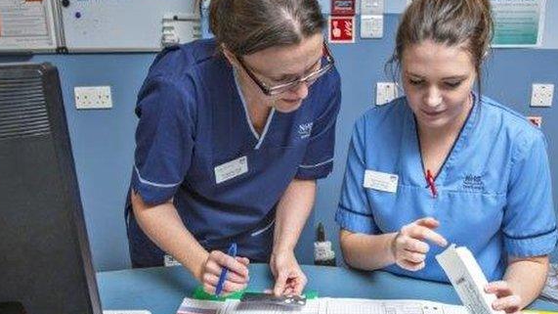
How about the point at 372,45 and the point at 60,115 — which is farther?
the point at 372,45

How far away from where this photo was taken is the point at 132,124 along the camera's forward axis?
7.96 ft

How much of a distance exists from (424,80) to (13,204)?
2.63 ft

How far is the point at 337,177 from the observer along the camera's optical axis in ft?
7.94

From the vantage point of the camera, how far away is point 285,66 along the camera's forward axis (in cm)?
100

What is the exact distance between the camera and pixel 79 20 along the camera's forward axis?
2.31 metres

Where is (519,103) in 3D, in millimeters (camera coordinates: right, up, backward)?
(1048, 233, -2236)

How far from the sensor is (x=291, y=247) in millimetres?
1186

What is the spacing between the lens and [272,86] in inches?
41.6

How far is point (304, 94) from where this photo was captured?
1.08 meters

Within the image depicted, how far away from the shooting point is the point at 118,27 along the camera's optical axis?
2306mm

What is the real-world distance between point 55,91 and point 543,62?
2.13m

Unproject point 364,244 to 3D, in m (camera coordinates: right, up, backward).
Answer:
(0.19, -0.19, -1.13)

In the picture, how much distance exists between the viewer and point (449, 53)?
3.40 ft

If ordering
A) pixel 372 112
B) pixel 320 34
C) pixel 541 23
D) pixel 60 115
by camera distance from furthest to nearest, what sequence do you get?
pixel 541 23
pixel 372 112
pixel 320 34
pixel 60 115

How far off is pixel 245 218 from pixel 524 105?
151 cm

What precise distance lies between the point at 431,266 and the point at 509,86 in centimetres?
140

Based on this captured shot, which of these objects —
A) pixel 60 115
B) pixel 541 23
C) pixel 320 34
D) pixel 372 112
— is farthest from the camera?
pixel 541 23

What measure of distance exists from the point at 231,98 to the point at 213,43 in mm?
127

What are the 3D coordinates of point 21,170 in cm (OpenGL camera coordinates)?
(-27, -1, -56)

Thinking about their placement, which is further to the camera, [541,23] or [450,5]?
[541,23]

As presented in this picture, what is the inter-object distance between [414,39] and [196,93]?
0.47m
